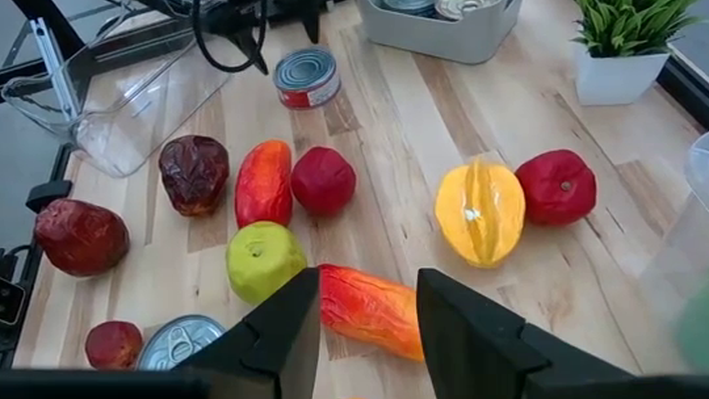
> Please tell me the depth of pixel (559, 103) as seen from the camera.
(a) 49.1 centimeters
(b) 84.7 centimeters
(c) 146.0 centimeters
a
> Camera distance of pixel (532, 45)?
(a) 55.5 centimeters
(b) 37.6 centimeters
a
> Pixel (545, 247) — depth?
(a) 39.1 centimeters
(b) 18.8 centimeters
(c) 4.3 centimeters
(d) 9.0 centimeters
a
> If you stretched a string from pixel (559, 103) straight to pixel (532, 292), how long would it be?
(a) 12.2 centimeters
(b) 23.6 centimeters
b
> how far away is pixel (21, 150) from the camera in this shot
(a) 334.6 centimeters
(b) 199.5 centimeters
b
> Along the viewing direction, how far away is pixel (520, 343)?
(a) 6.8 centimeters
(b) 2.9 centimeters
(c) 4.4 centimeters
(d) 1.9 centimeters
a
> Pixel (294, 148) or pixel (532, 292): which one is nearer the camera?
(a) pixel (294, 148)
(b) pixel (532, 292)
b
